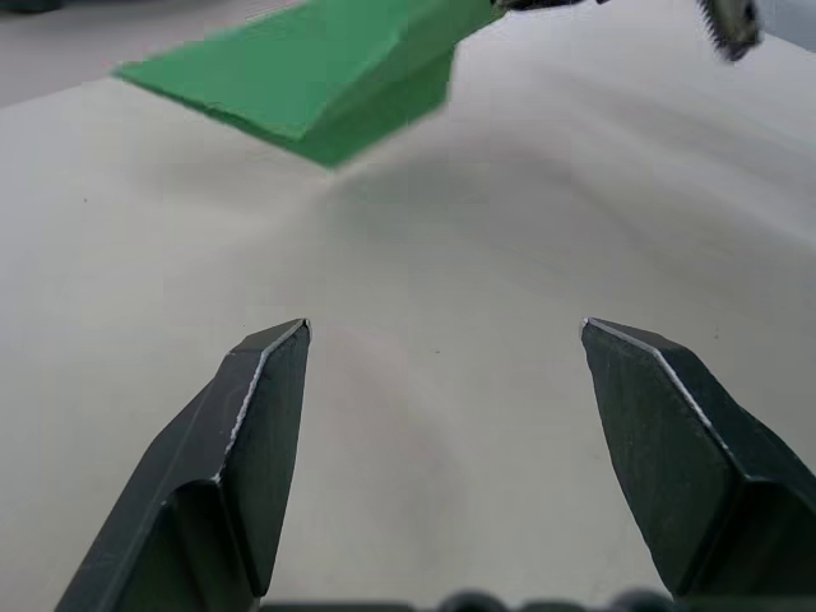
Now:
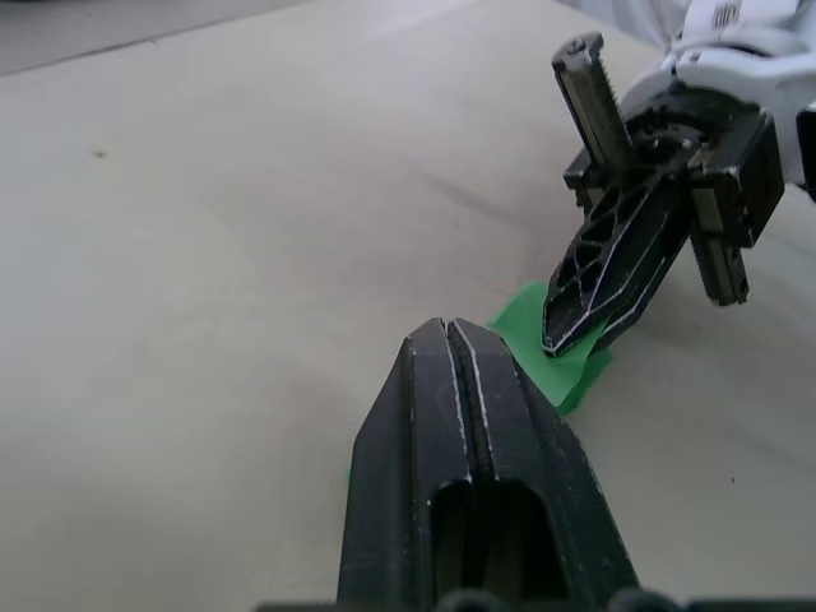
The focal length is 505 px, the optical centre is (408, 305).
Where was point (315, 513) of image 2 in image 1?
[413, 322]
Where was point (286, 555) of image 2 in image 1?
[395, 341]
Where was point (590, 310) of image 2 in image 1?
moved
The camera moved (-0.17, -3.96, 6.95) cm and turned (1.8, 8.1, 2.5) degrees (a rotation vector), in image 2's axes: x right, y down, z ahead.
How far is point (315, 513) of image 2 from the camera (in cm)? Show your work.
Match in image 1: (413, 322)
Lens distortion: small
Corrected for the turn = (413, 322) rotated by (-1.8, -8.1, -2.5) degrees = (342, 339)
Shift in y = 339 - 513 = -174 px
Pixels from centre = 339 - 305 = 34 px
Depth = (focal length * move down - pixels from centre * move ahead) / shift = (505 * (-3.96) - 34 * 6.95) / (-174) = (-1999.8 - 236.3) / (-174) = -2236.1 / (-174) = 12.9 cm
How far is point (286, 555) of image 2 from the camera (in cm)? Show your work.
Match in image 1: (395, 341)
Lens distortion: small
Corrected for the turn = (395, 341) rotated by (-1.8, -8.1, -2.5) degrees = (325, 360)
Shift in y = 360 - 555 = -195 px
Pixels from centre = 360 - 305 = 55 px
Depth = (focal length * move down - pixels from centre * move ahead) / shift = (505 * (-3.96) - 55 * 6.95) / (-195) = (-1999.8 - 382.25) / (-195) = -2382.05 / (-195) = 12.2 cm
